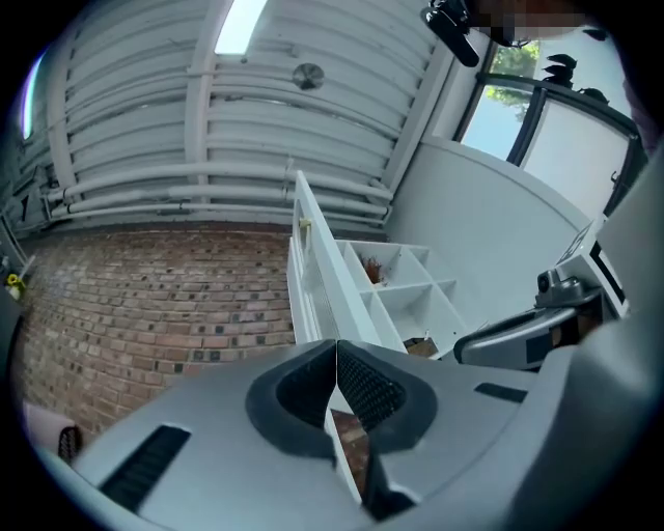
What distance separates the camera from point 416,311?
0.827 meters

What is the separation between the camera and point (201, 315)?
0.582 m

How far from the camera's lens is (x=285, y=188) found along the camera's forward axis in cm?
110.6

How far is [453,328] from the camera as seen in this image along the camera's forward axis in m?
0.613

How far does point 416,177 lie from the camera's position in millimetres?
1327

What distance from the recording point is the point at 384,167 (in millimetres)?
1553

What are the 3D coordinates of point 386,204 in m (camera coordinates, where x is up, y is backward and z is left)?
(0.597, -1.531, -0.543)

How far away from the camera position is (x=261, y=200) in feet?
3.741

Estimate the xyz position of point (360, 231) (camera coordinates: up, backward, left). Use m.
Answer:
(0.326, -1.644, -0.281)

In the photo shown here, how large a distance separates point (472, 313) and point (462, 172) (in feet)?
3.334

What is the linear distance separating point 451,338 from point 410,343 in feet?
0.848

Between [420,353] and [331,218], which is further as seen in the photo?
[331,218]

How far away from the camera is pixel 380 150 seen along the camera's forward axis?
140.4cm

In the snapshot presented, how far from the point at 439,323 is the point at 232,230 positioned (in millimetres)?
1482

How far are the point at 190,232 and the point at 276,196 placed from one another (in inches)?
28.20

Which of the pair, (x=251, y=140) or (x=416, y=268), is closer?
(x=416, y=268)

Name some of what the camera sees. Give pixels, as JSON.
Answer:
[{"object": "door", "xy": [320, 269]}]

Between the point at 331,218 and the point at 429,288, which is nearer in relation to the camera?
the point at 429,288
